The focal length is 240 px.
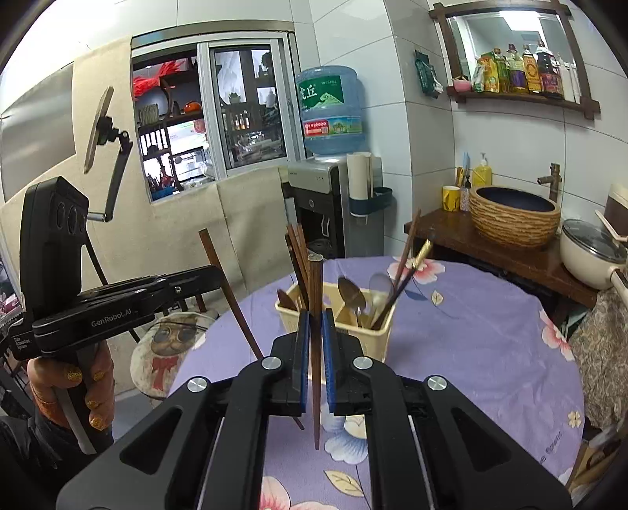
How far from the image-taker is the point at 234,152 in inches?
40.08

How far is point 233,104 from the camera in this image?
95.4 centimetres

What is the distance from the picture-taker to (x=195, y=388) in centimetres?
6.2

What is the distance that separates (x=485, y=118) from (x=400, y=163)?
0.523 metres

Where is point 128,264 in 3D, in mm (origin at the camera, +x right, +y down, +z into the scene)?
(-801, 48, 823)

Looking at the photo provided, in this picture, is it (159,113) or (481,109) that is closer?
(481,109)

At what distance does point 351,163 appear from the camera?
0.816 metres

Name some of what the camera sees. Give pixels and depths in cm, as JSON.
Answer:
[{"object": "cream utensil holder", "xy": [373, 334], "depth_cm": 23.7}, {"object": "cat-print stool", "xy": [165, 353], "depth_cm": 55.7}, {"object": "round table", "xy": [471, 334], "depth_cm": 36.8}]

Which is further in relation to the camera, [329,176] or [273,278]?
[273,278]

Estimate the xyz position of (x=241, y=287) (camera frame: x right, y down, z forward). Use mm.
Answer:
(-362, 171, 1162)

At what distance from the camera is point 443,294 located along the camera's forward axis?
491mm

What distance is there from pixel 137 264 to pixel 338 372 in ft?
3.586

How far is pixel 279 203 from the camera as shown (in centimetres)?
114.4

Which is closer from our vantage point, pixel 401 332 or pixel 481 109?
pixel 401 332

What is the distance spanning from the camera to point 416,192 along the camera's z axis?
35.65 inches

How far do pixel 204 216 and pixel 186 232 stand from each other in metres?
0.103

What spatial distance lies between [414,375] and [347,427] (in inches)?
5.35

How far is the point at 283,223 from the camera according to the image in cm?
118.6
